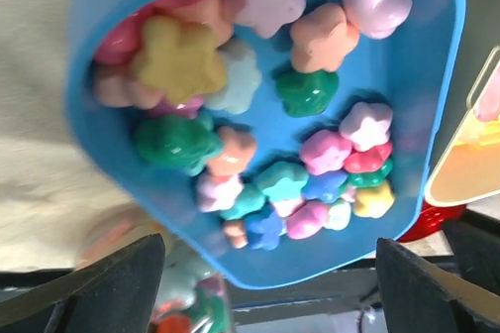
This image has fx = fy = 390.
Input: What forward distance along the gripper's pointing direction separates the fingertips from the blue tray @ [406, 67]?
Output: Approximately 43 millimetres.
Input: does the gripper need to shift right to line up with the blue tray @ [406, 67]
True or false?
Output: True.
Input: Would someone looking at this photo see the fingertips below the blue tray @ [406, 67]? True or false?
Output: True.
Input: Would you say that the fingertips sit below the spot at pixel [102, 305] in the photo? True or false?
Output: False.
